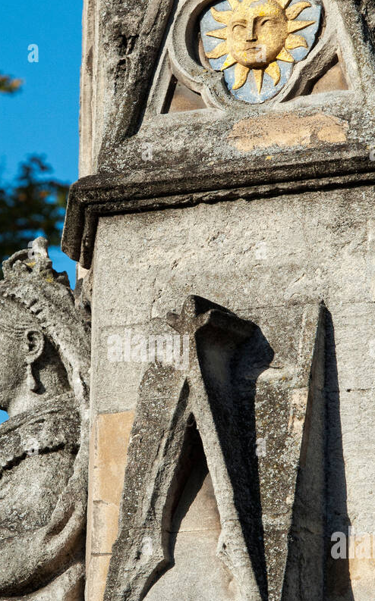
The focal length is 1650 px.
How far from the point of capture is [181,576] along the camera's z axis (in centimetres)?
480

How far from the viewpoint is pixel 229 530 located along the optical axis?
4.73m

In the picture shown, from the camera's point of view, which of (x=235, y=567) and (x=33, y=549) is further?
(x=33, y=549)

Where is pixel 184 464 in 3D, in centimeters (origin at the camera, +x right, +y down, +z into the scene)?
(-1, 49, 495)

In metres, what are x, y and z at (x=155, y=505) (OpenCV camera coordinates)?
(-0.10, 0.61, 4.88)

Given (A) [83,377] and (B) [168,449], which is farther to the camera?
(A) [83,377]

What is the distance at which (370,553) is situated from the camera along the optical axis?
490 centimetres

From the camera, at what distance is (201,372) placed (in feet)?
16.3

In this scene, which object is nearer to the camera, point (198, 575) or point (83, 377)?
point (198, 575)

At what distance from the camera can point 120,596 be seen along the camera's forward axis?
4791mm

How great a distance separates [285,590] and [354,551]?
327 millimetres

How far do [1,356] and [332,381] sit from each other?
1.66 m

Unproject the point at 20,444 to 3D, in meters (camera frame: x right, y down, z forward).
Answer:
(-0.59, 0.51, 5.87)

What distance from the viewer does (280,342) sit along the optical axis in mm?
5133

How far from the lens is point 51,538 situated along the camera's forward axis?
18.2ft

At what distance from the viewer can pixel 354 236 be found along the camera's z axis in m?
5.23

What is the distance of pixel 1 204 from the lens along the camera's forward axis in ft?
54.0

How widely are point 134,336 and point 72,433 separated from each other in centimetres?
67

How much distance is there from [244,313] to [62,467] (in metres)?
0.99

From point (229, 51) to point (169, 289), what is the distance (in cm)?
86

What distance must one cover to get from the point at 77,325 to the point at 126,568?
1.58 meters
